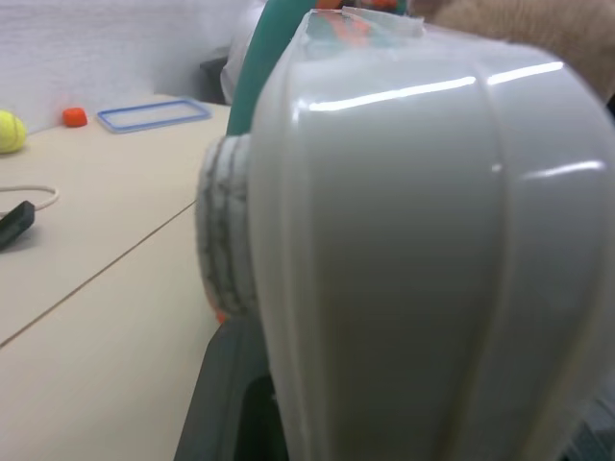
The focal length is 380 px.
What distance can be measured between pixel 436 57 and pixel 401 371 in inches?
1.79

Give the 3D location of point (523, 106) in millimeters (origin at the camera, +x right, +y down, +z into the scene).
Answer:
(29, -17, 50)

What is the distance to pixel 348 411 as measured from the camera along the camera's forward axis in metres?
0.050

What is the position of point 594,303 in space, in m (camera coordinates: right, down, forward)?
(0.038, 0.009, 0.049)

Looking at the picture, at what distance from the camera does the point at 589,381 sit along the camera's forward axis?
52 millimetres

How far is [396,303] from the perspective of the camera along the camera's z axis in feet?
0.155

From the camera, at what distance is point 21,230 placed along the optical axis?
358 millimetres

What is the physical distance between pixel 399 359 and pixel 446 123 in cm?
3.1

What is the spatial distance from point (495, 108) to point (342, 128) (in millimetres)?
21

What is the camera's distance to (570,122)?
5.0cm

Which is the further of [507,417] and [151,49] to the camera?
[151,49]

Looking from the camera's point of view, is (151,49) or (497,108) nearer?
(497,108)

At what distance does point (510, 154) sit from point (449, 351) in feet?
0.088

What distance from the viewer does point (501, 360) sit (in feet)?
0.166

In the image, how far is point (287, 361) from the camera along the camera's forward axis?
0.164 ft

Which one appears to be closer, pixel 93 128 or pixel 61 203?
pixel 61 203

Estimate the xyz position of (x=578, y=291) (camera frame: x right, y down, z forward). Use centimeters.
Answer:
(3.5, 0.8, 4.9)

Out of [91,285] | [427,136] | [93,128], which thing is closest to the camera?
[427,136]

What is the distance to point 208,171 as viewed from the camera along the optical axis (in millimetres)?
54

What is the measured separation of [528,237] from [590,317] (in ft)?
0.048

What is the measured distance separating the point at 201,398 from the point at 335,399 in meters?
0.025

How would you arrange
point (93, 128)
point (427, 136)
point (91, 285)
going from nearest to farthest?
point (427, 136), point (91, 285), point (93, 128)

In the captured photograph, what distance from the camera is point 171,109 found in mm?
788
